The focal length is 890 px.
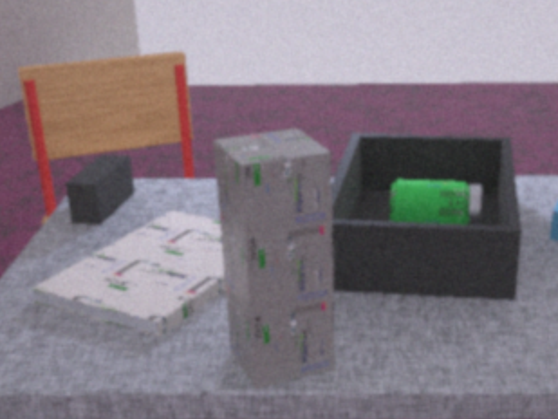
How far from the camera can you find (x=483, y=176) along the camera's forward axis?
113.0cm

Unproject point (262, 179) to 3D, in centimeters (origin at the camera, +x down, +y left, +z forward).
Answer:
(-2.2, 1.1, 68.1)

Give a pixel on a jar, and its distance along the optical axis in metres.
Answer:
(436, 203), 0.980 metres

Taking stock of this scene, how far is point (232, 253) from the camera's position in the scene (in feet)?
2.424

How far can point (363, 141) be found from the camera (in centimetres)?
114.5

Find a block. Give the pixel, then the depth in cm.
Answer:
[100,188], 109.2 cm

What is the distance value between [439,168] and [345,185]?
0.177 meters

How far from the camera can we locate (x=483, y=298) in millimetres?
877

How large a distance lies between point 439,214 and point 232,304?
12.30 inches

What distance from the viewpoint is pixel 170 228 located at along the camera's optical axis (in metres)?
1.038

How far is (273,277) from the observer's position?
0.713 metres

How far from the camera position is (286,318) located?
0.731m

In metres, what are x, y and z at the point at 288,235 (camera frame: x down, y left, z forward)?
(0.021, -0.008, 0.705)

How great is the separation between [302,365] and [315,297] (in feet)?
0.211

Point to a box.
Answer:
(277,253)

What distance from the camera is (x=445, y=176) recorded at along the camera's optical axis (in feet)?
3.740
